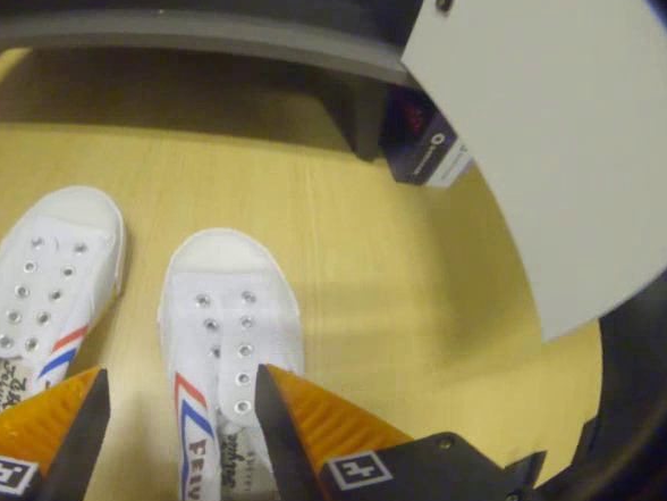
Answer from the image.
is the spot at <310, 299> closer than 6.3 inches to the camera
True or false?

false

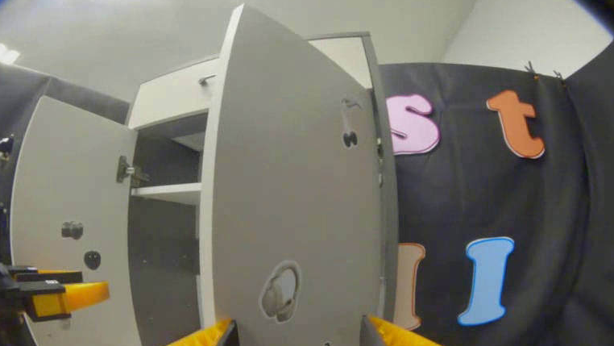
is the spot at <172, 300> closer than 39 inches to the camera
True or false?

true

